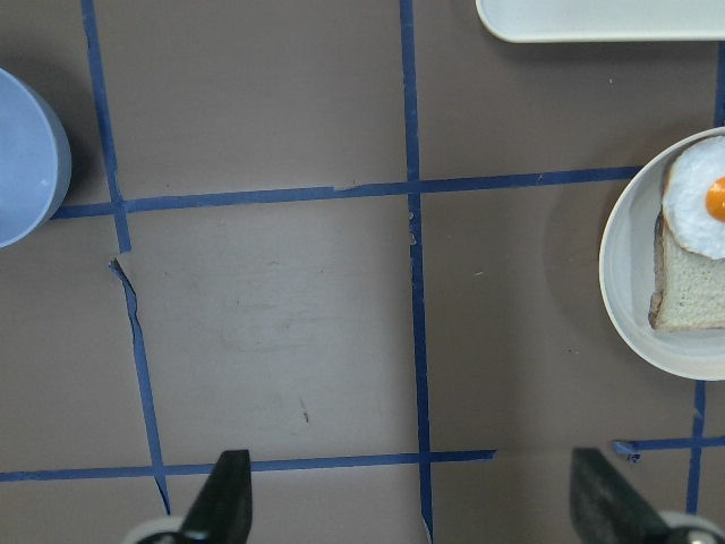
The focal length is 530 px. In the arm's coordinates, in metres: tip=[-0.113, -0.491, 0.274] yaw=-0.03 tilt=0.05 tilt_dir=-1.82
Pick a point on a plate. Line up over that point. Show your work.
Plate: pixel (691, 354)
Going straight down, the gripper lands at: (385, 289)
Offset right in the image ≈ 0.253 m
Offset up in the image ≈ -0.059 m
Image right, in the arm's axes = (cos(yaw), sin(yaw)) = (cos(-0.03), sin(-0.03)) = (1.000, -0.030)
Image up, in the arm's axes = (-sin(yaw), cos(yaw)) = (0.030, 1.000)
Move = offset right * image right + offset up * image up = 0.253 * (1.000, -0.030) + (-0.059) * (0.030, 1.000) = (0.251, -0.067) m
Target = tip + move = (-0.113, -0.491) + (0.251, -0.067) = (0.138, -0.558) m
Length of the move = sqrt(0.251^2 + (-0.067)^2) = 0.260 m
Lined up before moving (within 0.02 m)? 0.260 >= 0.02, so no
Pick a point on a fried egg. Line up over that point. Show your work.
Fried egg: pixel (693, 198)
Going straight down, the gripper lands at: (385, 289)
Offset right in the image ≈ 0.231 m
Offset up in the image ≈ 0.070 m
Image right, in the arm's axes = (cos(yaw), sin(yaw)) = (cos(-0.03), sin(-0.03)) = (1.000, -0.030)
Image up, in the arm's axes = (-sin(yaw), cos(yaw)) = (0.030, 1.000)
Move = offset right * image right + offset up * image up = 0.231 * (1.000, -0.030) + 0.070 * (0.030, 1.000) = (0.233, 0.063) m
Target = tip + move = (-0.113, -0.491) + (0.233, 0.063) = (0.120, -0.428) m
Length of the move = sqrt(0.233^2 + 0.063^2) = 0.241 m
Lined up before moving (within 0.02 m)? 0.241 >= 0.02, so no
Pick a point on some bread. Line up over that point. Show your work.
Bread: pixel (688, 299)
Going straight down, the gripper lands at: (385, 289)
Offset right in the image ≈ 0.239 m
Offset up in the image ≈ -0.010 m
Image right, in the arm's axes = (cos(yaw), sin(yaw)) = (cos(-0.03), sin(-0.03)) = (1.000, -0.030)
Image up, in the arm's axes = (-sin(yaw), cos(yaw)) = (0.030, 1.000)
Move = offset right * image right + offset up * image up = 0.239 * (1.000, -0.030) + (-0.010) * (0.030, 1.000) = (0.239, -0.017) m
Target = tip + move = (-0.113, -0.491) + (0.239, -0.017) = (0.126, -0.508) m
Length of the move = sqrt(0.239^2 + (-0.017)^2) = 0.240 m
Lined up before moving (within 0.02 m)? 0.240 >= 0.02, so no
